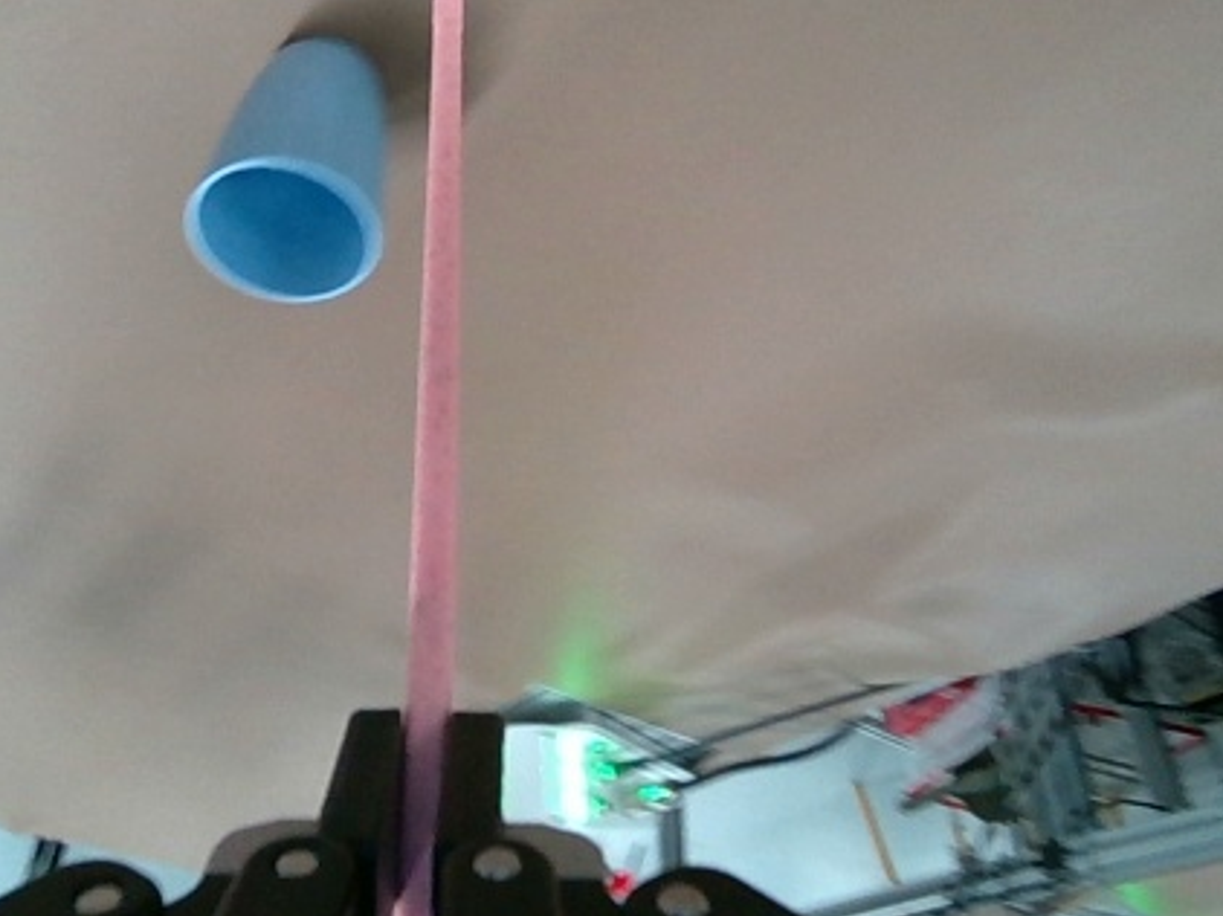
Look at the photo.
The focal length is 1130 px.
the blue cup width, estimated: 7.1 cm
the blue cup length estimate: 12.0 cm
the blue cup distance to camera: 51.8 cm
